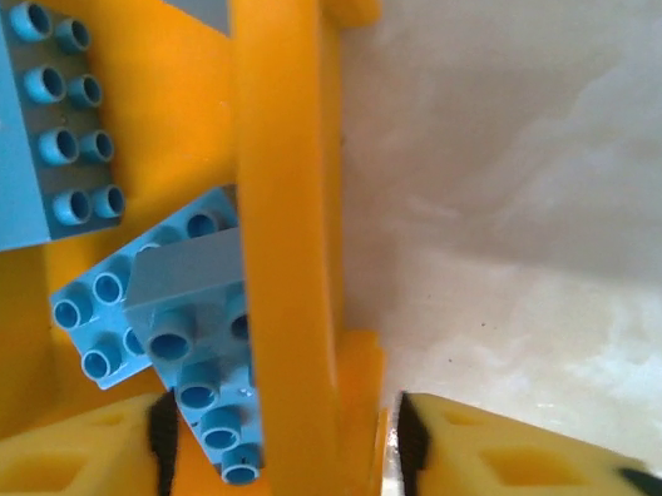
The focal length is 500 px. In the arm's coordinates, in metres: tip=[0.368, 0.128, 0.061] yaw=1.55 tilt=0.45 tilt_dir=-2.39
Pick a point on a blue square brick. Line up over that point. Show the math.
Blue square brick: pixel (26, 89)
Going straight down, the gripper lands at: (337, 339)
Error right in the image ≈ -0.071 m
Error up in the image ≈ 0.068 m
Image right, in the arm's axes = (cos(yaw), sin(yaw)) = (cos(1.55), sin(1.55)) = (0.021, 1.000)
Image up, in the arm's axes = (-sin(yaw), cos(yaw)) = (-1.000, 0.021)
Move = error right × image right + error up × image up = -0.071 × (0.021, 1.000) + 0.068 × (-1.000, 0.021) = (-0.069, -0.070) m
New position = tip + move = (0.368, 0.128) + (-0.069, -0.070) = (0.299, 0.058) m
Length of the move = √((-0.069)² + (-0.070)²) = 0.098 m
Lined up already (within 0.02 m)? 0.098 ≥ 0.02, so no
